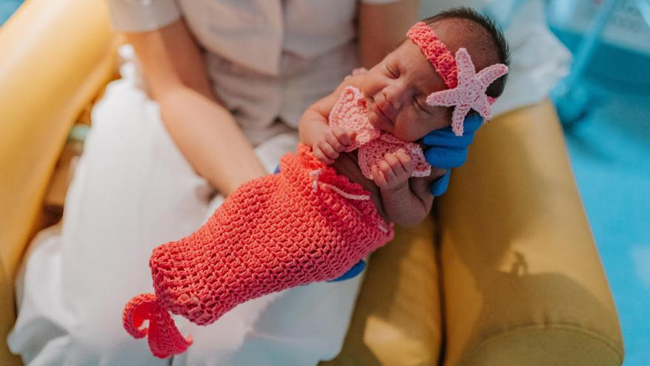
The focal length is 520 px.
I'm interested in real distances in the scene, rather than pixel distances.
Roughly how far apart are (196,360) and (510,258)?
18.5 inches

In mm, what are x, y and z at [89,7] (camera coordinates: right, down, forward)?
(-438, -326, 959)

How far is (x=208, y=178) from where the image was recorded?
85cm

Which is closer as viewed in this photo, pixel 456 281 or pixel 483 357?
pixel 483 357

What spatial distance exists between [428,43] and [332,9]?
0.32 metres

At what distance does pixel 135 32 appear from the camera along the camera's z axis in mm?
860

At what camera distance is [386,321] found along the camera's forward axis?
0.79 metres

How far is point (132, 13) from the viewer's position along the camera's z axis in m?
0.84

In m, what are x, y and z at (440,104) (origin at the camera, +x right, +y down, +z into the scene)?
(0.12, -0.08, 0.54)

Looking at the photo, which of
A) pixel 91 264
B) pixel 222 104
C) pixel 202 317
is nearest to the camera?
pixel 202 317

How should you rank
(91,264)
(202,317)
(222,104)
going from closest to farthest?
(202,317)
(91,264)
(222,104)

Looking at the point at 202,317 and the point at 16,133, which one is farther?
the point at 16,133

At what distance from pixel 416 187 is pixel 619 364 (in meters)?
0.36

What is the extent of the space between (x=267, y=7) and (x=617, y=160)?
3.91 feet

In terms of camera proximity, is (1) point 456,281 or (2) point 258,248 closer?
(2) point 258,248

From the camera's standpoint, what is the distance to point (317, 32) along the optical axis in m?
0.86

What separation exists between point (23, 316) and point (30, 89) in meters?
0.34

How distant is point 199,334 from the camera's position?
0.72m

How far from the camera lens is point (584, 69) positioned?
66.3 inches

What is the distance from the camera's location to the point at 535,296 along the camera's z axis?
2.29ft

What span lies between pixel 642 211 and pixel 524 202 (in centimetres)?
81

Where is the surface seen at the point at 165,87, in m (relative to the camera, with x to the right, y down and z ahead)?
(-0.28, -0.16, 0.89)

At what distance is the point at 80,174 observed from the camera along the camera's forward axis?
0.82 metres
